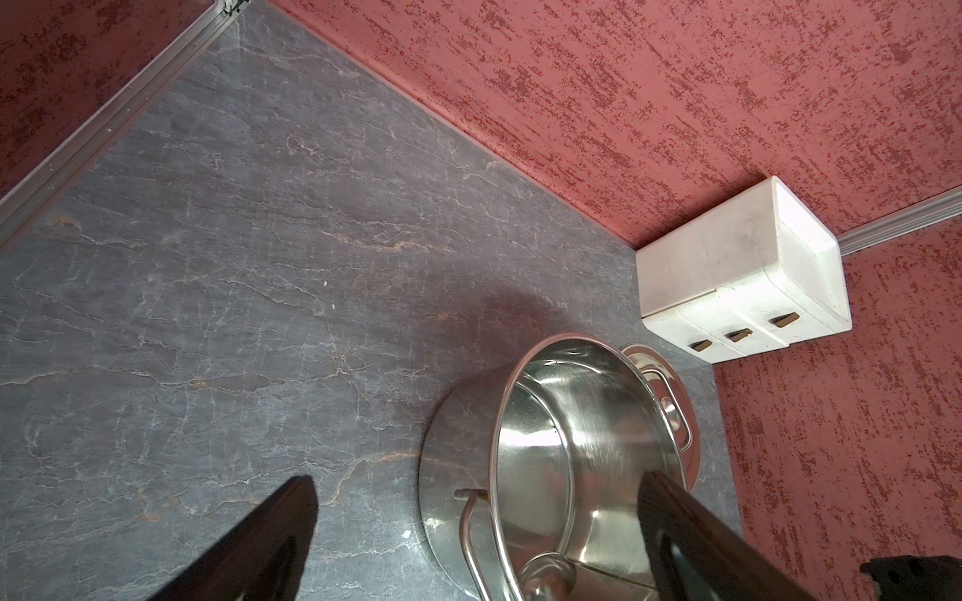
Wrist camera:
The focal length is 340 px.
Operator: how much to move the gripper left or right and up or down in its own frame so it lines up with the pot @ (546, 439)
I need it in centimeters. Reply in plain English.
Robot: It's 10.2 centimetres to the right and 30.9 centimetres down in the gripper's frame.
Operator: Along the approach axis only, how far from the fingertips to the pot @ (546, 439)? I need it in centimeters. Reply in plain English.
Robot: 29.3 centimetres ahead.
